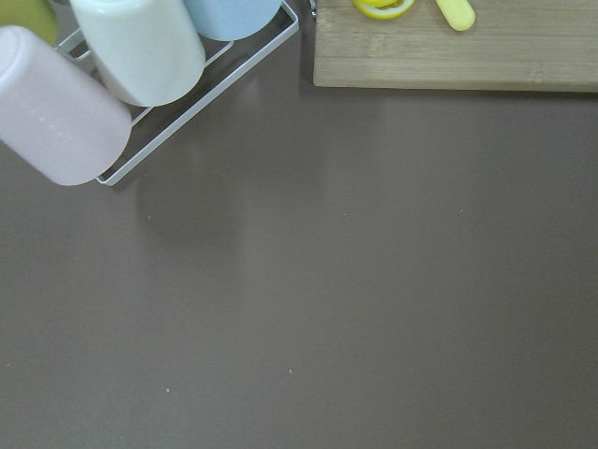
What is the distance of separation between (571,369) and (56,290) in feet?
1.506

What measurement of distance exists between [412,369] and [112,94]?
321 mm

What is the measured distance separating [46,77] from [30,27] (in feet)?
0.294

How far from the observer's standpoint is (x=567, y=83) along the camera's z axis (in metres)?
0.362

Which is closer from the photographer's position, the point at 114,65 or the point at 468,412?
the point at 114,65

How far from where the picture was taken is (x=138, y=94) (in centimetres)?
30.2

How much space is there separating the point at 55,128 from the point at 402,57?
0.899 feet

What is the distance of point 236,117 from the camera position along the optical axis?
0.398 m

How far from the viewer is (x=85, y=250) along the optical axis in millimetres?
402

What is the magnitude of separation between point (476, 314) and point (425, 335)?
4.6cm

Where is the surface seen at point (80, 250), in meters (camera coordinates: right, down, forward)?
(-0.203, 0.021, 0.402)

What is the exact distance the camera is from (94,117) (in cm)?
28.5

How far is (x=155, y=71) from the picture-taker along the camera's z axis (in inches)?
11.48

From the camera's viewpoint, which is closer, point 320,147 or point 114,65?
point 114,65

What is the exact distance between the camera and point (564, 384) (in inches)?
14.29

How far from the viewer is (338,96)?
1.283ft

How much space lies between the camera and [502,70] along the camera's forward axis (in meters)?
0.366

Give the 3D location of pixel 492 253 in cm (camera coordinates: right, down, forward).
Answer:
(16.6, 2.2, 37.3)

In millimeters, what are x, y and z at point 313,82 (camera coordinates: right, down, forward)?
(12, -127, 383)

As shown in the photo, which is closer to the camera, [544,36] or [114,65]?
[114,65]

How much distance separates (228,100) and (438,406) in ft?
1.072
